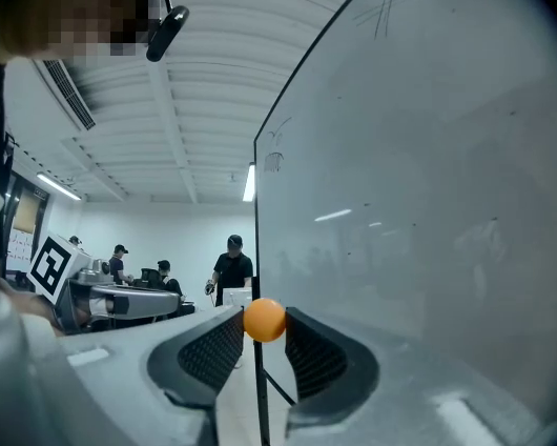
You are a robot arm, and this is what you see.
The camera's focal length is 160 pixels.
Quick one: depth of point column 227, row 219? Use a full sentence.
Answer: In this image, the depth of point column 227, row 219 is roughly 355.3 cm.
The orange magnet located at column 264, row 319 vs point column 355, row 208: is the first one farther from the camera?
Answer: no
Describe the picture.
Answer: A gripper holds a small round object near a large whiteboard, with people in dark clothes in a white room behind.
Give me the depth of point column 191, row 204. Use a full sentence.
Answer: The depth at point column 191, row 204 is 339.9 cm.
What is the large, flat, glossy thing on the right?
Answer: A whiteboard
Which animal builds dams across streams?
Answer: The beaver
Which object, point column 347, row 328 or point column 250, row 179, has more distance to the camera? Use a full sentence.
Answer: Of the pair point column 347, row 328 and point column 250, row 179, the one farther out is point column 250, row 179.
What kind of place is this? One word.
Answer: Workshop
